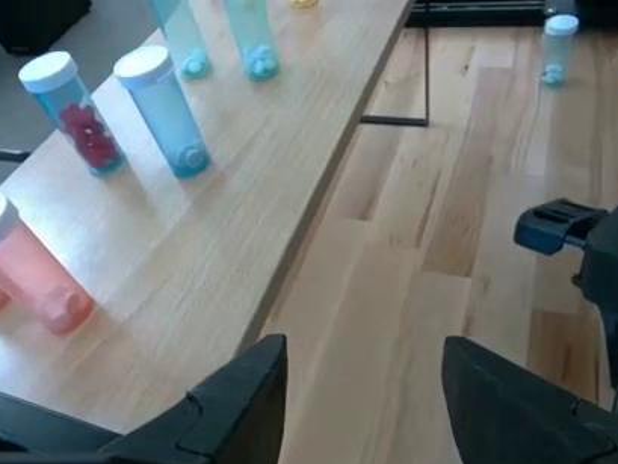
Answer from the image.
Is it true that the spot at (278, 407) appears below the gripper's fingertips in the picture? yes
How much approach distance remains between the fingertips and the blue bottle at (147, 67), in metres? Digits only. 0.139
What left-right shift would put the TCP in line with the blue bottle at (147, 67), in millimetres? left 92
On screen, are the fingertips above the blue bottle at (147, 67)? no
